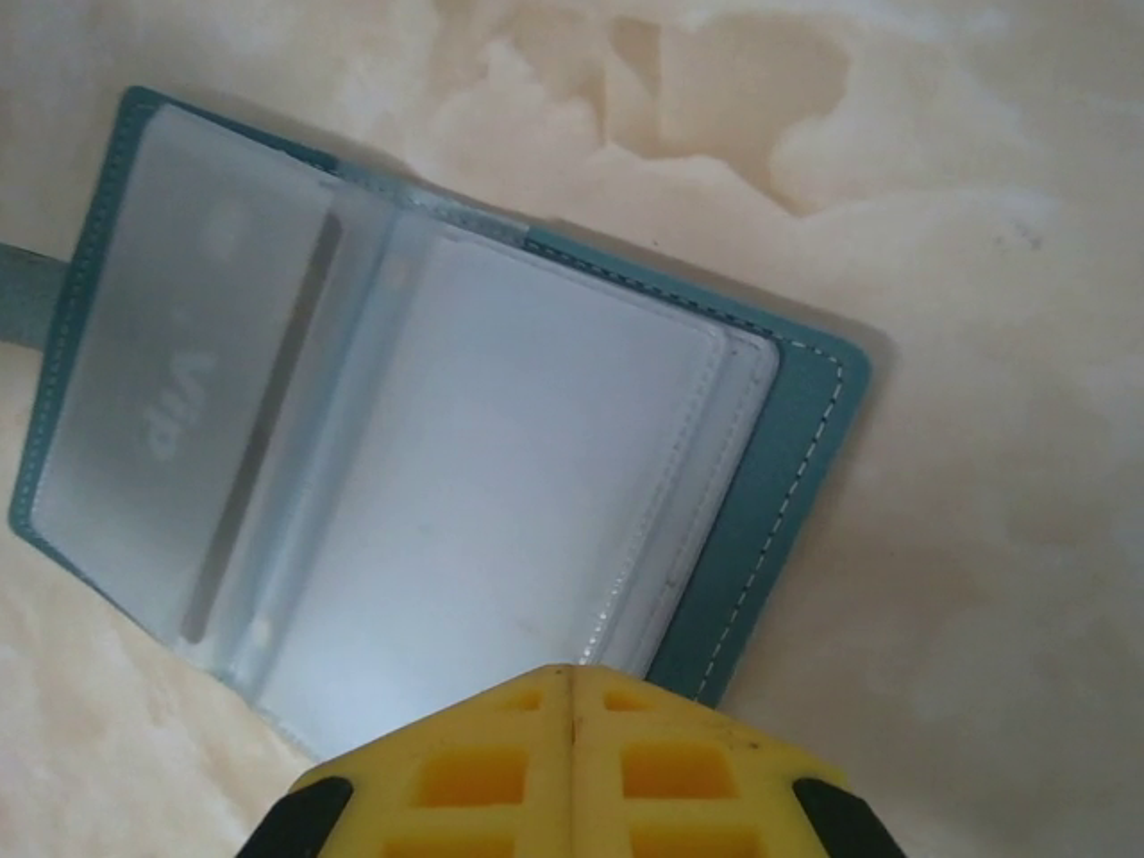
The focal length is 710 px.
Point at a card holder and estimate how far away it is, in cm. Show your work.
Location: (390, 451)
Opposite edges: (313, 749), (503, 219)
Size in pixels = √((503 - 313)² + (749 - 219)²) = 563 px
True size ≈ 9.9 cm
Distance from the camera = focal length · true size / size in pixels = 710 · 9.9 / 563 = 12.5 cm
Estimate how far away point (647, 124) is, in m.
0.113
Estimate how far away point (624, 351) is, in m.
0.105
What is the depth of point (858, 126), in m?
0.102
